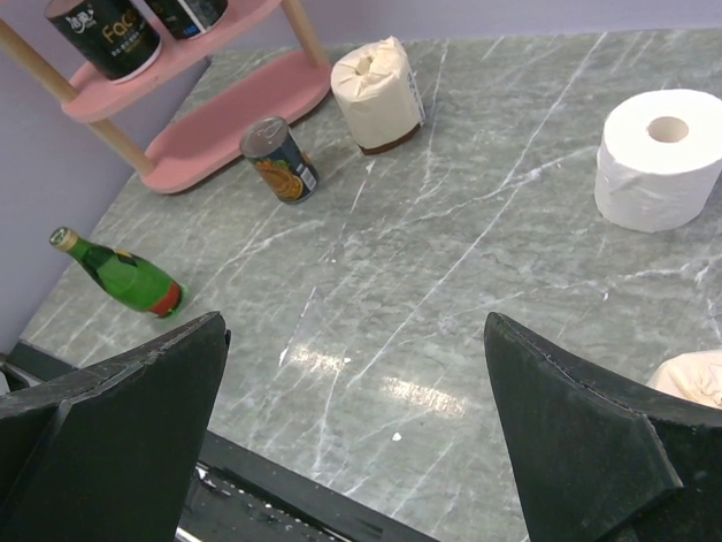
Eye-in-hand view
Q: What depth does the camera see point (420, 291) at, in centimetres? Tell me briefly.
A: 54.5 cm.
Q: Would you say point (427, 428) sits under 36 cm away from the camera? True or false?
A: false
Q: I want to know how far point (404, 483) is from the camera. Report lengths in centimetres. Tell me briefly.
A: Approximately 44.8 cm.
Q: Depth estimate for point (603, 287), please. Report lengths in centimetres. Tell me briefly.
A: 47.4 cm from the camera.
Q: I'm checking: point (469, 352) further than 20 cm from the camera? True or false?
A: true
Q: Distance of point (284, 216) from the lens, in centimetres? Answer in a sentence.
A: It's about 68.4 cm away.
